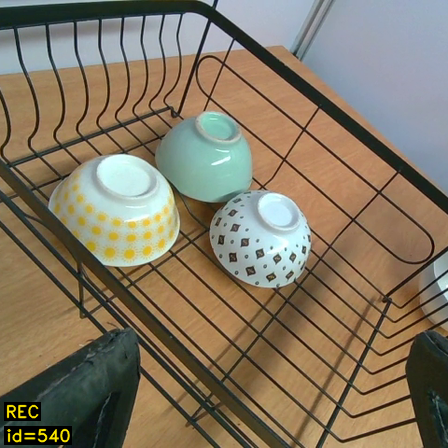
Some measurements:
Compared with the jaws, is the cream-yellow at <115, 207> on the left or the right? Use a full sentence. To line up with the cream-yellow at <115, 207>, the gripper must shift left.
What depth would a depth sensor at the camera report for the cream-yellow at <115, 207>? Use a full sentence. The depth of the cream-yellow at <115, 207> is 31 cm.
